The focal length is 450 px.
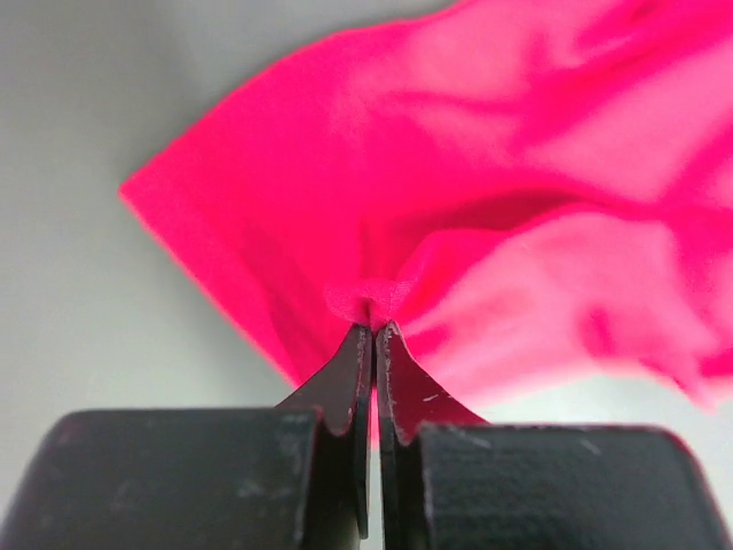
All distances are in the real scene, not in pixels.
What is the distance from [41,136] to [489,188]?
17.7 cm

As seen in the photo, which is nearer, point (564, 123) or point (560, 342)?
point (564, 123)

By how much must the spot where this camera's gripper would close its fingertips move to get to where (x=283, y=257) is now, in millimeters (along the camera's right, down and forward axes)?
(-39, -27, 45)

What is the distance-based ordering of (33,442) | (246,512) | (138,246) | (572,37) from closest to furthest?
1. (246,512)
2. (572,37)
3. (138,246)
4. (33,442)

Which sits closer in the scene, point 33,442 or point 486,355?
point 486,355

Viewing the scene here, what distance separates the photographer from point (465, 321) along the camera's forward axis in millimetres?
198

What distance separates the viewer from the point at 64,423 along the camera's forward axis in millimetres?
35

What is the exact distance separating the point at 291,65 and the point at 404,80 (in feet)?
0.139

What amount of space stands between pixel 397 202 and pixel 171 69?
0.324 feet

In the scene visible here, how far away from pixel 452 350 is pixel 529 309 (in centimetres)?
3.9

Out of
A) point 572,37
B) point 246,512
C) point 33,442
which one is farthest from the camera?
point 33,442

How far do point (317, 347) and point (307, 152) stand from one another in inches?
3.47

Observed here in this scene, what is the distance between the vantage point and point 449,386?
213 millimetres

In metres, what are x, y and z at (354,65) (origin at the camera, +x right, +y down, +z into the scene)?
(-0.007, -0.077, 0.164)

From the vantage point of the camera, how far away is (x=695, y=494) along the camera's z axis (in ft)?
0.100

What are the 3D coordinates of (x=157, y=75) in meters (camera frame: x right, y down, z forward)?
(-0.080, -0.075, 0.165)

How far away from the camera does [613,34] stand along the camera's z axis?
0.521 ft

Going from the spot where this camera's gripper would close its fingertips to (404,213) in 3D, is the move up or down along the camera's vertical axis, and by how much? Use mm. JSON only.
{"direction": "up", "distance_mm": 45}

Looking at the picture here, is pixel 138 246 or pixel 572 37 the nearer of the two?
pixel 572 37

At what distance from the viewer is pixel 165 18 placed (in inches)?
6.22

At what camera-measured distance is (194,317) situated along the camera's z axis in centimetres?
20.5

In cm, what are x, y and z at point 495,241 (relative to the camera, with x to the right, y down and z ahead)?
(5.1, -1.4, 18.5)

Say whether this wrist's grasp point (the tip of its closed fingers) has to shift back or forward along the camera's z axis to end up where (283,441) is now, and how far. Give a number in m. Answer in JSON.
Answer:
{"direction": "back", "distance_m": 0.116}

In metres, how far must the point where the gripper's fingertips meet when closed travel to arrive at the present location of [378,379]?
0.054

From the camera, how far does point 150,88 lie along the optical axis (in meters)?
0.167

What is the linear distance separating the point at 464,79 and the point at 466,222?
5.5 centimetres

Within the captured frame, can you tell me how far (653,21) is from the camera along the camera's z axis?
157 mm
